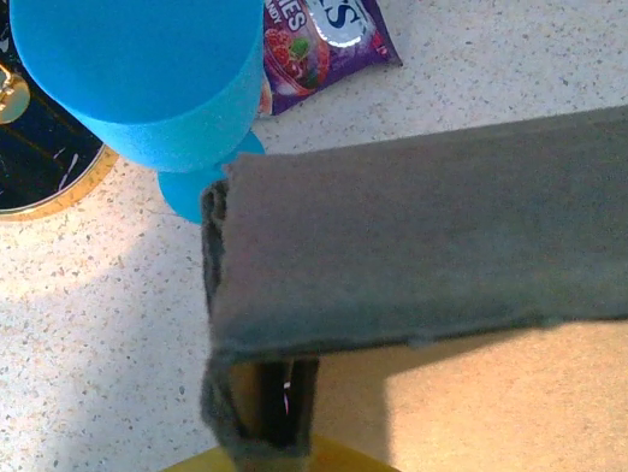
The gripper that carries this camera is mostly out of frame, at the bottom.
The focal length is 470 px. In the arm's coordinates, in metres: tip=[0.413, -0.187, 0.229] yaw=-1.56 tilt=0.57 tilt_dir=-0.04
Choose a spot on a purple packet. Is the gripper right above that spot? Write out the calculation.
Purple packet: at (318, 41)
Spot straight below the gripper: (276, 374)
Gap right in the picture ~ 0.025 m
Gap up in the picture ~ 0.209 m
Picture right, in the arm's axes = (cos(yaw), sin(yaw)) = (cos(-1.56), sin(-1.56)) = (0.011, -1.000)
Picture up, in the arm's axes = (-sin(yaw), cos(yaw)) = (1.000, 0.011)
Move = gap right * picture right + gap up * picture up = 0.025 * (0.011, -1.000) + 0.209 * (1.000, 0.011) = (0.209, -0.023) m
New position = tip + move = (0.413, -0.187) + (0.209, -0.023) = (0.622, -0.210) m
Length of the move = sqrt(0.209**2 + (-0.023)**2) = 0.210 m
Lined up (within 0.02 m)? 0.210 >= 0.02, so no
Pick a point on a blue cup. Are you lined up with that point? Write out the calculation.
Blue cup: at (160, 77)
Spot straight below the gripper: (276, 374)
Gap right in the picture ~ -0.040 m
Gap up in the picture ~ 0.111 m
Picture right, in the arm's axes = (cos(yaw), sin(yaw)) = (cos(-1.56), sin(-1.56)) = (0.011, -1.000)
Picture up, in the arm's axes = (-sin(yaw), cos(yaw)) = (1.000, 0.011)
Move = gap right * picture right + gap up * picture up = -0.040 * (0.011, -1.000) + 0.111 * (1.000, 0.011) = (0.111, 0.041) m
New position = tip + move = (0.413, -0.187) + (0.111, 0.041) = (0.524, -0.146) m
Length of the move = sqrt(0.111**2 + 0.041**2) = 0.118 m
Lined up (within 0.02 m)? 0.118 >= 0.02, so no
